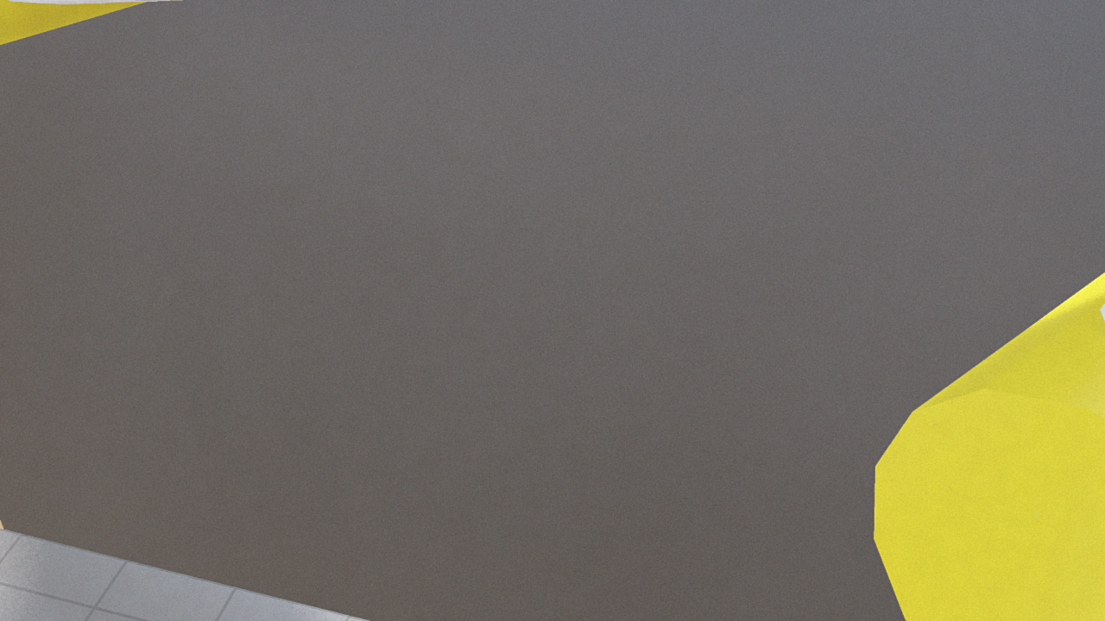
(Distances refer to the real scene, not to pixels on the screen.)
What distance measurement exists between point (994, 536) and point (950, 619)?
2.1 cm

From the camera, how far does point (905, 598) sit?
0.20 m

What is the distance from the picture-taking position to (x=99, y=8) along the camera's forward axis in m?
0.24

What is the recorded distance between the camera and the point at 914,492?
18.5 centimetres

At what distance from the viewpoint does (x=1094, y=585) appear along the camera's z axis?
166mm

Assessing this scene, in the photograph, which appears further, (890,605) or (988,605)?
(890,605)

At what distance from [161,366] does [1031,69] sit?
0.48 m

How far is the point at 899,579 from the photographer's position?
0.20 metres

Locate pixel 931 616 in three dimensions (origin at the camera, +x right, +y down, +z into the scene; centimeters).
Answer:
(5.8, 4.7, 19.3)

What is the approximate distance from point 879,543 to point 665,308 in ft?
1.30

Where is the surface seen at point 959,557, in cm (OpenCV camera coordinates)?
(5.9, 3.6, 18.3)

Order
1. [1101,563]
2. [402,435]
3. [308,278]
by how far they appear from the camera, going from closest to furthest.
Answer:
[1101,563]
[308,278]
[402,435]

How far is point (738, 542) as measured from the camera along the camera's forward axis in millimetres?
677

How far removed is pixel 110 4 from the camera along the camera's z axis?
0.24 m

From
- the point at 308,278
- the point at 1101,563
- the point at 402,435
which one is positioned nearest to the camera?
the point at 1101,563

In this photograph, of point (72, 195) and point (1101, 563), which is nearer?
point (1101, 563)

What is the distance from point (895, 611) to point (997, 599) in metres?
0.53

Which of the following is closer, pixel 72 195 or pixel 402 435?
pixel 72 195

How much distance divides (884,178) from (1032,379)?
36.7 cm

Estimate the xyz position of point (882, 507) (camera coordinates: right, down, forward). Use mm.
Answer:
(50, 30, 192)

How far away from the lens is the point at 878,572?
662mm

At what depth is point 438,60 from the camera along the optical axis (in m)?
0.54
